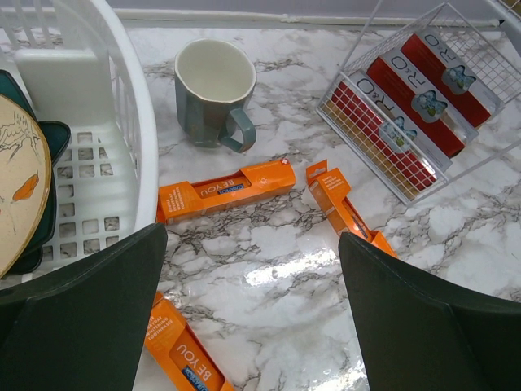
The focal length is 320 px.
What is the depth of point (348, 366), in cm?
35.7
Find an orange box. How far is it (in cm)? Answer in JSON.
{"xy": [171, 341], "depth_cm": 29.3}
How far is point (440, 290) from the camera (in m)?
0.08
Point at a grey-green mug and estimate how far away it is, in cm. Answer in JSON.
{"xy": [216, 76], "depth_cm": 34.0}
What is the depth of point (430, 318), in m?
0.07
